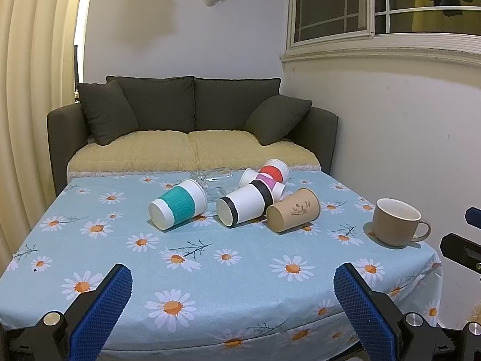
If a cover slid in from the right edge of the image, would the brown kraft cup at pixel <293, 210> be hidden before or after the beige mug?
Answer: after
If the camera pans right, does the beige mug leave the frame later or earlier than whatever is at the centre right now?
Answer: later
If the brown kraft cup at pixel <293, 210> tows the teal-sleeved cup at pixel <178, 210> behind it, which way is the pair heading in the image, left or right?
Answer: right
